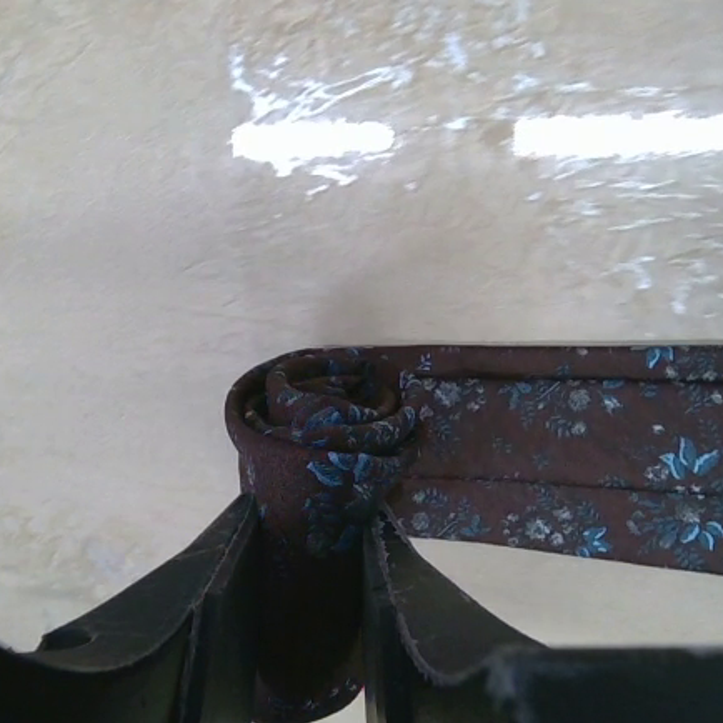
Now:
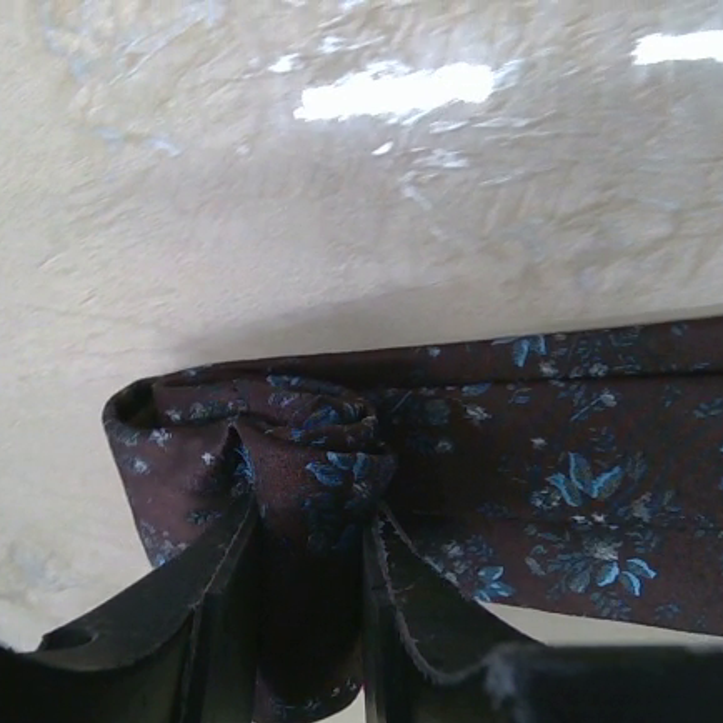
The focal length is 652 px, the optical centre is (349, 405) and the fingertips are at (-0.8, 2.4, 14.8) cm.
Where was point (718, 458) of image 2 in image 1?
out of view
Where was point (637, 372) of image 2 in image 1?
out of view
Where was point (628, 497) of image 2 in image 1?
[721, 473]
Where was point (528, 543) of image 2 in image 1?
[630, 509]
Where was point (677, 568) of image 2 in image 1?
out of view
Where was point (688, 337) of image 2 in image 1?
out of view
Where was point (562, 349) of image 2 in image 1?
[685, 357]
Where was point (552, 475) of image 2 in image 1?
[664, 454]
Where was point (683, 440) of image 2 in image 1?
out of view
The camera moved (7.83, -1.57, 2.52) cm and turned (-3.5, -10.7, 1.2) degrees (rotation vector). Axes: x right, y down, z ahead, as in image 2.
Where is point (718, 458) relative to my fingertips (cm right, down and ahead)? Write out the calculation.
Same point in image 1: out of view, so can't triangulate
Depth ≈ 13.2 cm
Right of the camera = (x - centre x) × depth / focal length = (718 - 349) × 13.2 / 652 = 7.5 cm
Down from the camera = (y - centre y) × depth / focal length = (458 - 405) × 13.2 / 652 = 1.1 cm
From the fingertips = (right, down, depth) - fingertips = (7.5, 1.1, 13.2) - (-0.8, 2.4, 14.8) = (8.3, -1.3, -1.6) cm
Between the fingers? no
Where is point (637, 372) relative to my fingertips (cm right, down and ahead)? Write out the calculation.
Same point in image 1: out of view, so can't triangulate
Depth ≈ 13.7 cm
Right of the camera = (x - centre x) × depth / focal length = (637 - 349) × 13.7 / 652 = 6.1 cm
Down from the camera = (y - centre y) × depth / focal length = (372 - 405) × 13.7 / 652 = -0.7 cm
From the fingertips = (right, down, depth) - fingertips = (6.1, -0.7, 13.7) - (-0.8, 2.4, 14.8) = (6.9, -3.1, -1.1) cm
Between the fingers? no
